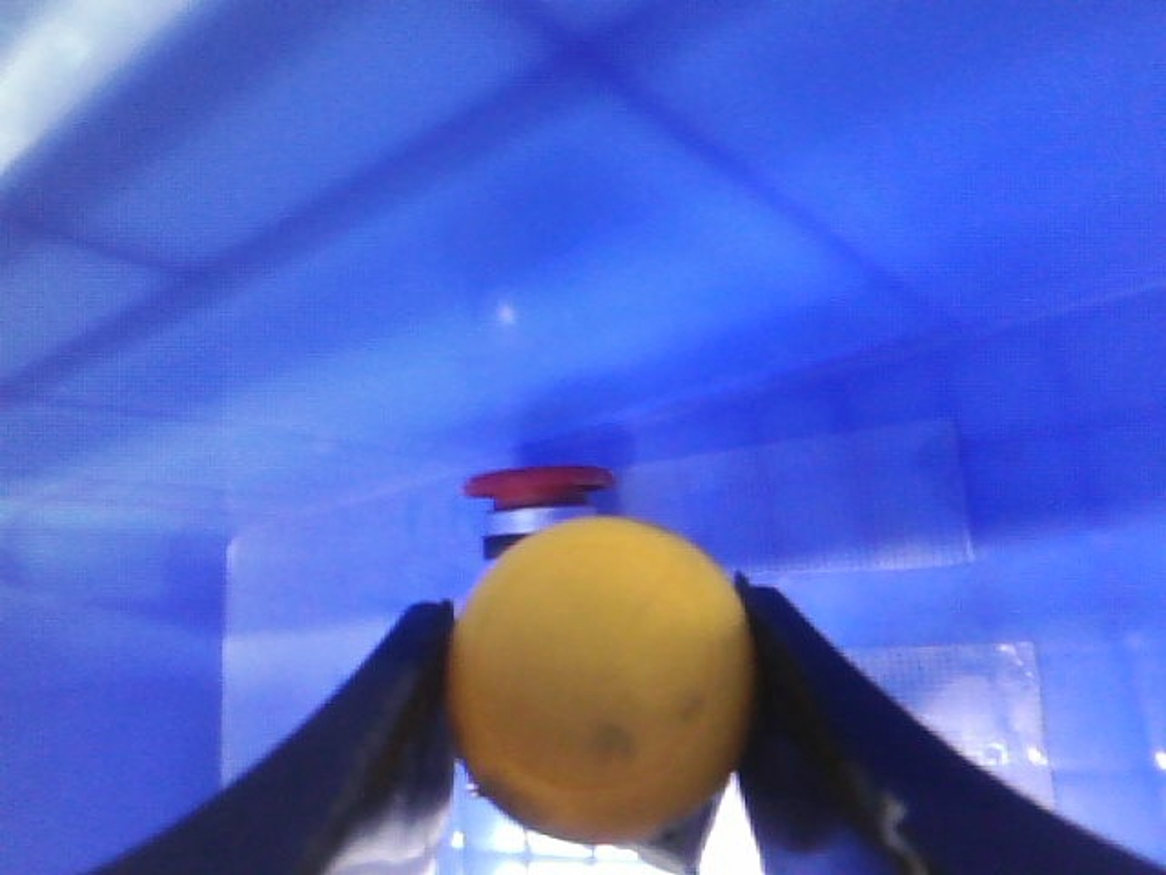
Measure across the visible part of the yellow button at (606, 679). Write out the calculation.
Real size ≈ 3.5 cm
Edge pixels: (451, 668), (752, 691)
Size in the image = √((752 − 451)² + (691 − 668)²) = 302 px
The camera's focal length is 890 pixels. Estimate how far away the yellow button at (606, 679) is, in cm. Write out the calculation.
Depth = focal length × real size / size in the image = 890 × 3.5 / 302 = 10.3 cm
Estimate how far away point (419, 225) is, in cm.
12.6
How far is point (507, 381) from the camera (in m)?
0.20
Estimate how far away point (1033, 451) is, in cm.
17.9
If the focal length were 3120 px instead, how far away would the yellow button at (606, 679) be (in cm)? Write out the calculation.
Depth = focal length × real size / size in the image = 3120 × 3.5 / 302 = 36.2 cm
